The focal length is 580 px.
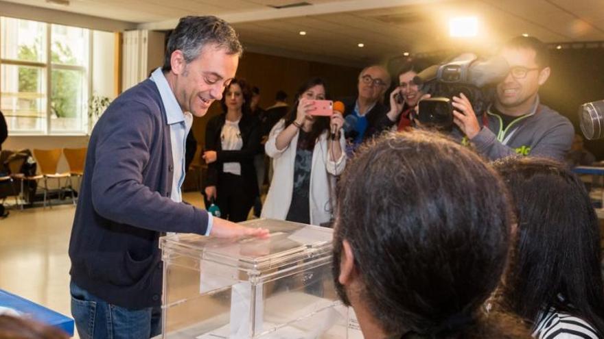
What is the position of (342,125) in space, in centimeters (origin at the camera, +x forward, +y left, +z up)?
(310, -22, 23)

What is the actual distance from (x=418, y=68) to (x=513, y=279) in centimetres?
185

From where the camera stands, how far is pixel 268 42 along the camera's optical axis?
9.16 meters

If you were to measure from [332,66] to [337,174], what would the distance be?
8799 millimetres

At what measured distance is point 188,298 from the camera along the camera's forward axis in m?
1.31

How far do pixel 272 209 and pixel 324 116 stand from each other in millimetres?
571

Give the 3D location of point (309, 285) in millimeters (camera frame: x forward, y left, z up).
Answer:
(1350, -18, -271)

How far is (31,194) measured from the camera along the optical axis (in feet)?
23.6

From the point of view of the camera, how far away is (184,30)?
1496 millimetres

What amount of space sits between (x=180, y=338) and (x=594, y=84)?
8.81 m

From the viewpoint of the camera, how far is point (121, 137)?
1316mm

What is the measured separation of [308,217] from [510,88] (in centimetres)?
128

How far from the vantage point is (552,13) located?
234 inches

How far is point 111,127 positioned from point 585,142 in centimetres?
853

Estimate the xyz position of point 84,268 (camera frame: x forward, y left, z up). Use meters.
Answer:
(1.47, 0.55, -0.25)

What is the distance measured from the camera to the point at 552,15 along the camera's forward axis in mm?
6066

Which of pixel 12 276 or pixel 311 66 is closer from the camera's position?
pixel 12 276

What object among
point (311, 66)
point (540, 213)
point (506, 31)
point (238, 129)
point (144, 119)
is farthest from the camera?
point (311, 66)

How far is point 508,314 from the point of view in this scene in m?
0.91

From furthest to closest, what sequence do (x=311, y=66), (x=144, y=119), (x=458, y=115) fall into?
(x=311, y=66) → (x=458, y=115) → (x=144, y=119)

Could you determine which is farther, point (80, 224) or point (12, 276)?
point (12, 276)

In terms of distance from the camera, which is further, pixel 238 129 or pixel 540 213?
pixel 238 129

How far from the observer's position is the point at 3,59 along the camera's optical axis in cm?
783
